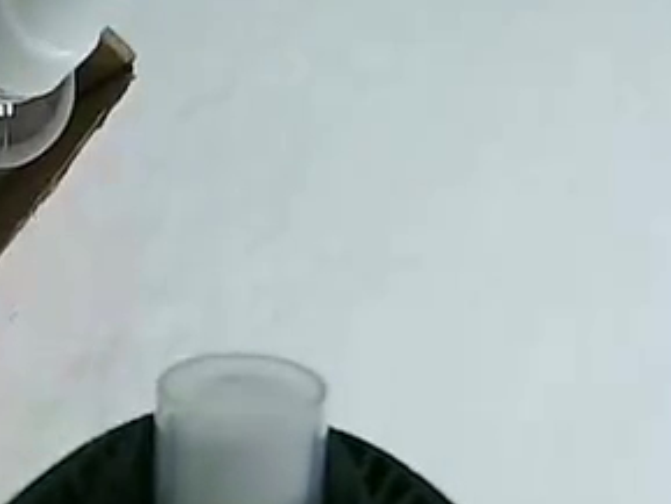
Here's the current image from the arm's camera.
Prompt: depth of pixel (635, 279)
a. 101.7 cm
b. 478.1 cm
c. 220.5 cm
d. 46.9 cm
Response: d

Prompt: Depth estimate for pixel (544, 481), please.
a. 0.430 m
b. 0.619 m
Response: a

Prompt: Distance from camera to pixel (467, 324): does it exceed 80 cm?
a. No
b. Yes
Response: a

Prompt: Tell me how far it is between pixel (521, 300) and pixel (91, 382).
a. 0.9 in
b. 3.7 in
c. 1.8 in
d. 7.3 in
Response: d

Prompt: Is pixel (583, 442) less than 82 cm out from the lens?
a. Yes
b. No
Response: a

